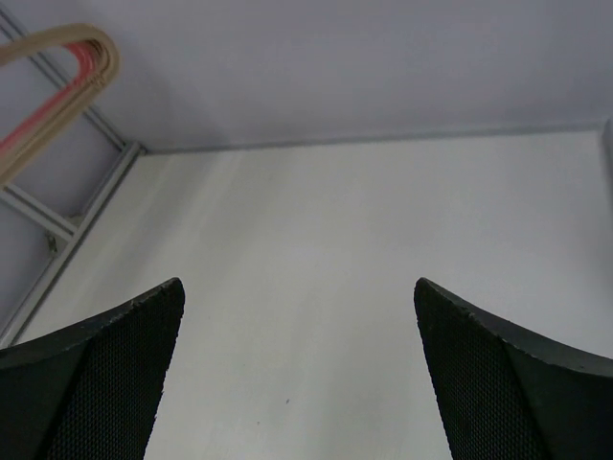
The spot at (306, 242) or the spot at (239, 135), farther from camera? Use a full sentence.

Seen from the camera, of the spot at (306, 242) and the spot at (239, 135) the further one is the spot at (239, 135).

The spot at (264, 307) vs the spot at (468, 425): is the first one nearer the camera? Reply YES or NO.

NO

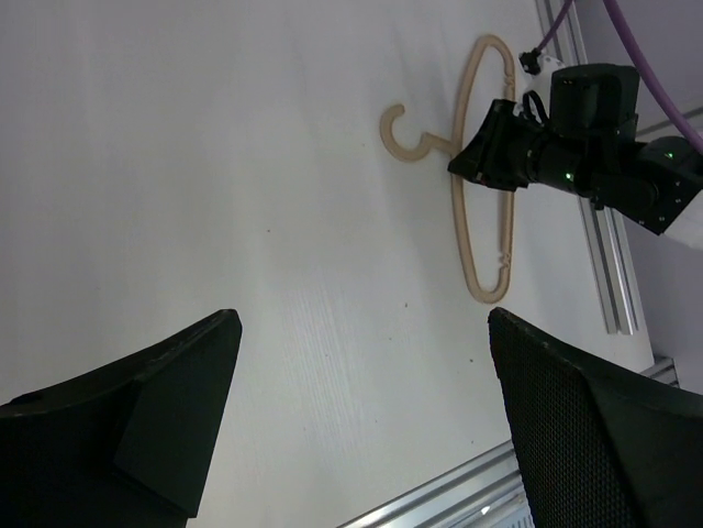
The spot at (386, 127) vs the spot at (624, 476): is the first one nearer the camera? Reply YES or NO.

NO

